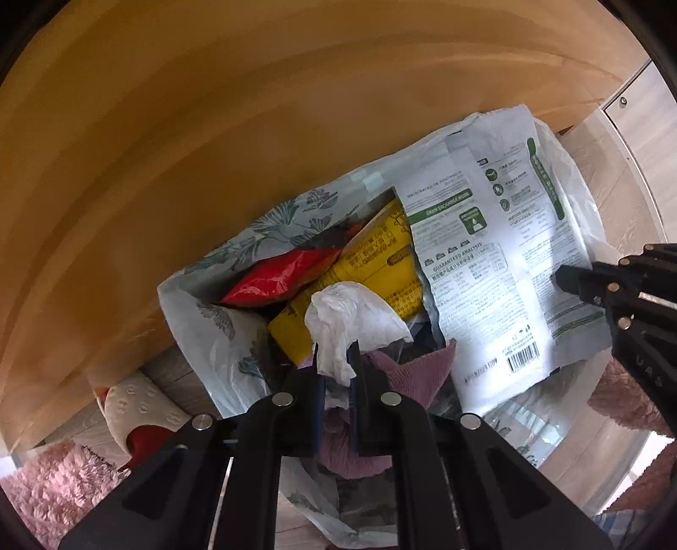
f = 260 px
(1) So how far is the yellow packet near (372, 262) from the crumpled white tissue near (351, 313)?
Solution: 3.5 cm.
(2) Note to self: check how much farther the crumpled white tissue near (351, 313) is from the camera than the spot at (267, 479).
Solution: 6.2 cm.
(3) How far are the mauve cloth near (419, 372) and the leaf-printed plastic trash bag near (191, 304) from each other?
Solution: 11.0 cm.
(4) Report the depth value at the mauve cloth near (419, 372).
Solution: 9.7 cm.
